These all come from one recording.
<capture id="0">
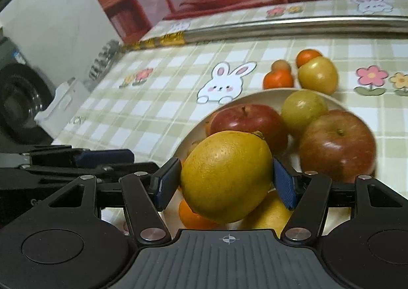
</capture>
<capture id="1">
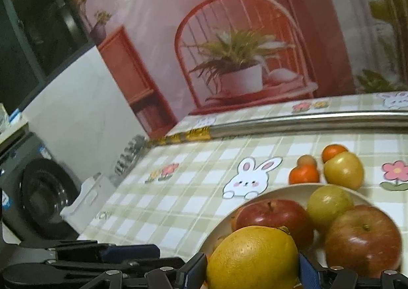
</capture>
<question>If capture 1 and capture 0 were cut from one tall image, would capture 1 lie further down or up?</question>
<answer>up</answer>
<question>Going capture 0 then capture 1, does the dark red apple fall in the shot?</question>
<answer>yes</answer>
